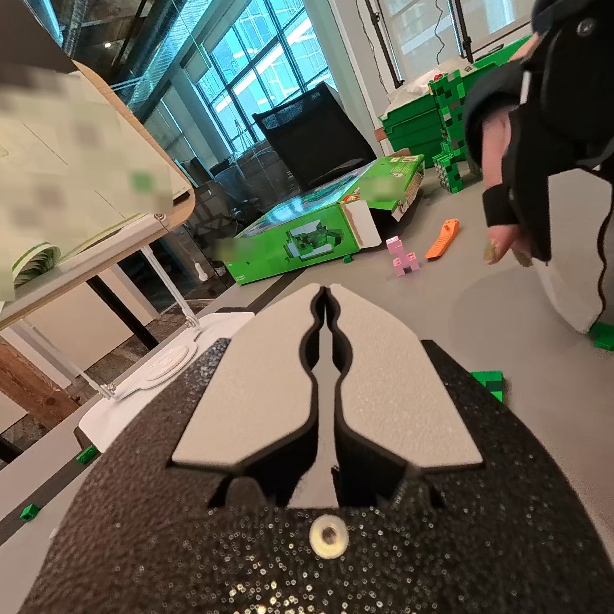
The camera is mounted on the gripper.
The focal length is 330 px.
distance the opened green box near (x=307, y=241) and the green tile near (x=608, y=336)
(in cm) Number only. 37
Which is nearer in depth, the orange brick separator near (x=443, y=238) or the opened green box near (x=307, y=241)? orange brick separator
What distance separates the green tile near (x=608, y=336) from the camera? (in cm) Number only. 17
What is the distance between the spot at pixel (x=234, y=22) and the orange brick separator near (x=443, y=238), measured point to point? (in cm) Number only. 596
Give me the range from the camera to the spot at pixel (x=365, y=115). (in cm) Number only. 415
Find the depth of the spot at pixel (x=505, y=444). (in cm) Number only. 6
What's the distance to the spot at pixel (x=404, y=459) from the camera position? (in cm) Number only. 6
